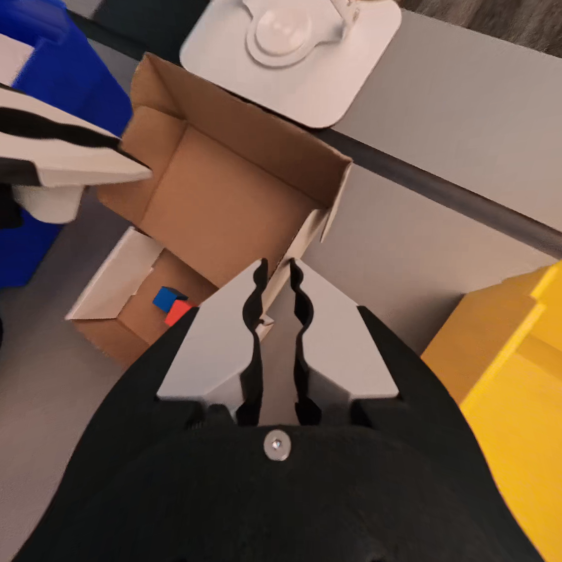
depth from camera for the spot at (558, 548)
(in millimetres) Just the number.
184
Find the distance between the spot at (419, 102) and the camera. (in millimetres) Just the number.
245
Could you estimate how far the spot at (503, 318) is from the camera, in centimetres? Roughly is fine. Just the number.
14
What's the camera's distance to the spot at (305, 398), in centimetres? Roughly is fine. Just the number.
22
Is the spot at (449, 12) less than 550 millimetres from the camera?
no
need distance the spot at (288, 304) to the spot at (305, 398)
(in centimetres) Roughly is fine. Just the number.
9
